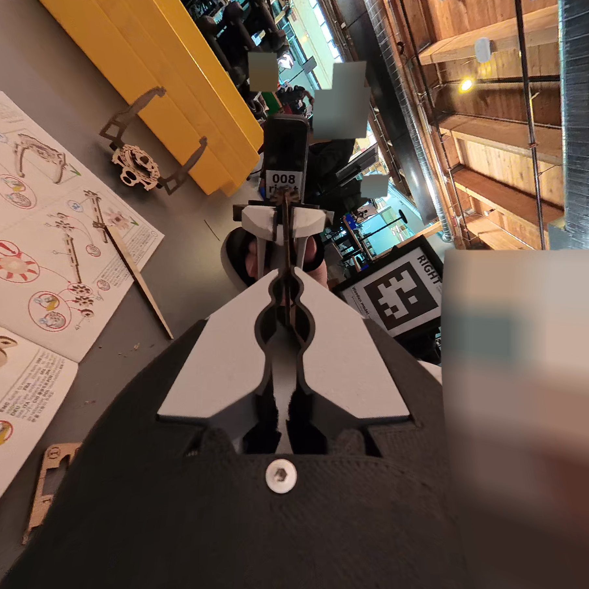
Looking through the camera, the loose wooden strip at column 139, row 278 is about 20.9cm away.
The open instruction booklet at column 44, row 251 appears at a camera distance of 15.9cm.
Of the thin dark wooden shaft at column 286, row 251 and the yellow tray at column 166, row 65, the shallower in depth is the thin dark wooden shaft.
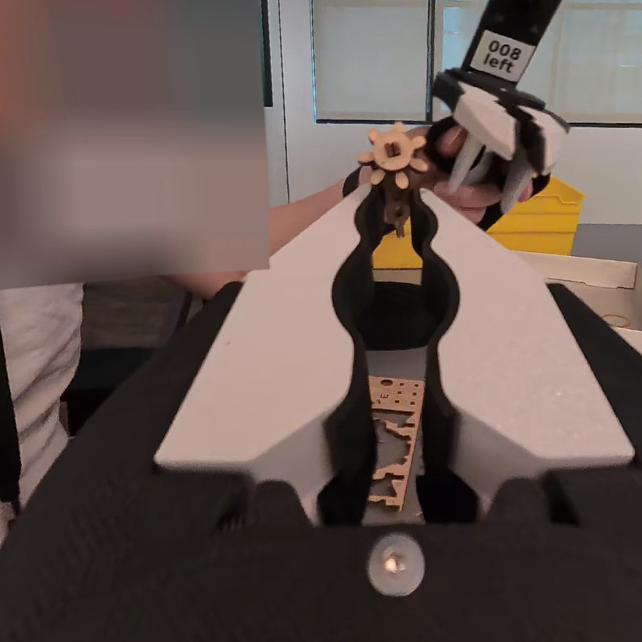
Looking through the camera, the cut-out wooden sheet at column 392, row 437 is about 35.8cm away.
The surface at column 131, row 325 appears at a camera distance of 221.4cm.
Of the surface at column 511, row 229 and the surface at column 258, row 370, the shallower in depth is the surface at column 258, row 370.
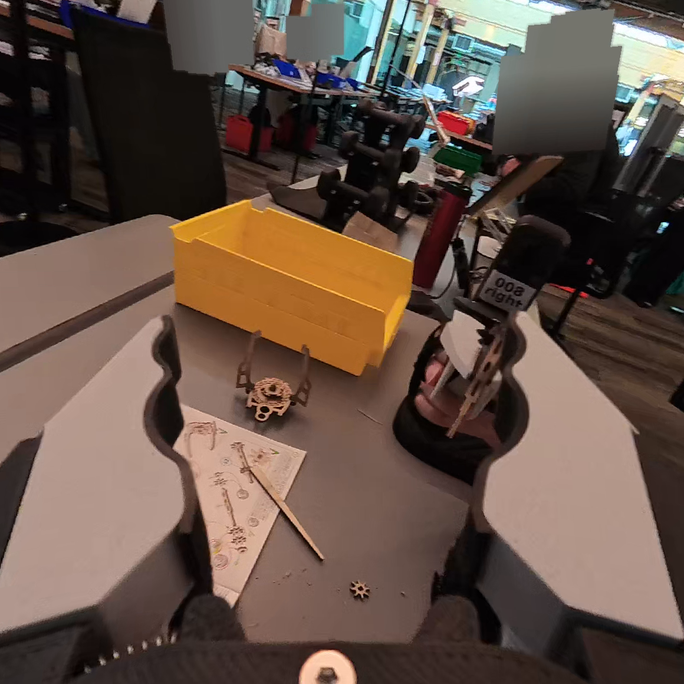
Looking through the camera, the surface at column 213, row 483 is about 39.7cm away.
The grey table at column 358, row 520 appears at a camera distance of 41.0cm.
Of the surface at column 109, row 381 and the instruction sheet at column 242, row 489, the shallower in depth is the surface at column 109, row 381.
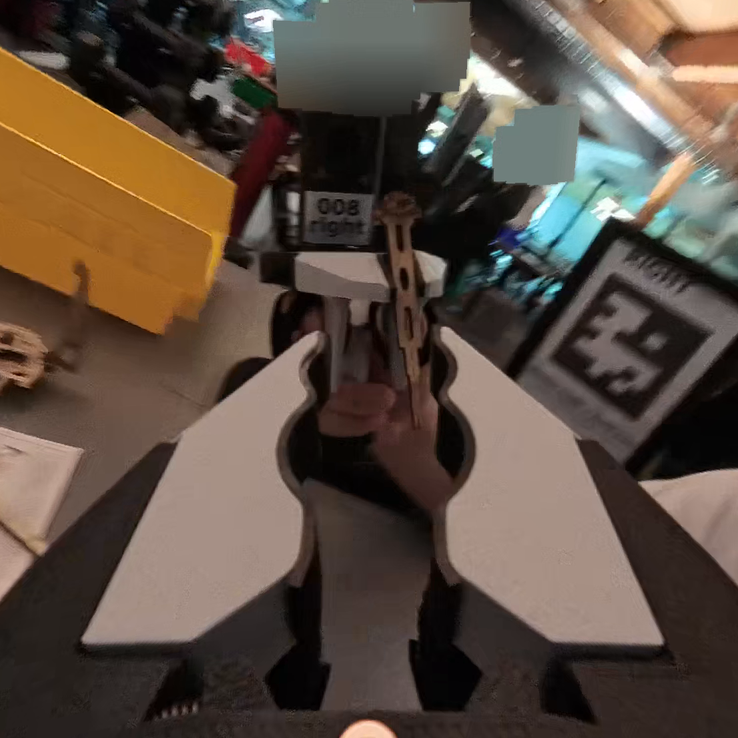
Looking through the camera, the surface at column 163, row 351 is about 44.0cm away.
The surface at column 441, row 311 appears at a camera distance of 482.1cm.
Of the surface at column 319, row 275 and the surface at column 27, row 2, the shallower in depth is the surface at column 319, row 275.
